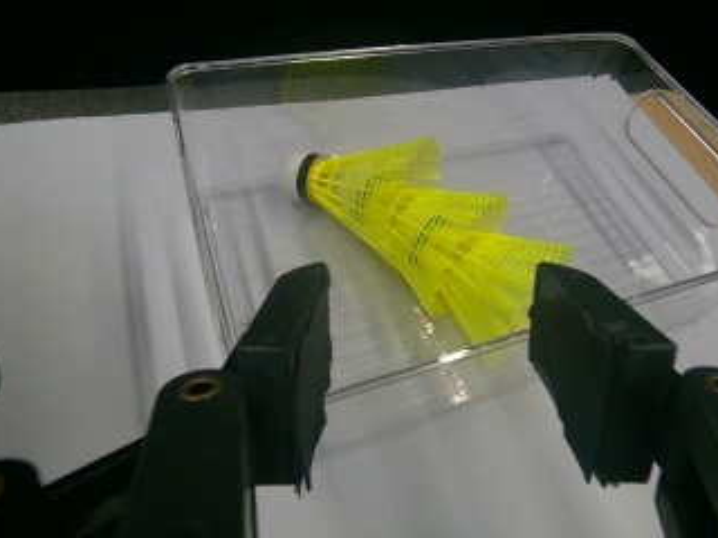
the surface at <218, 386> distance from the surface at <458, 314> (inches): 6
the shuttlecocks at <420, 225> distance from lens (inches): 9
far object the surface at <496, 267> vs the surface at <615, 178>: surface at <615, 178>
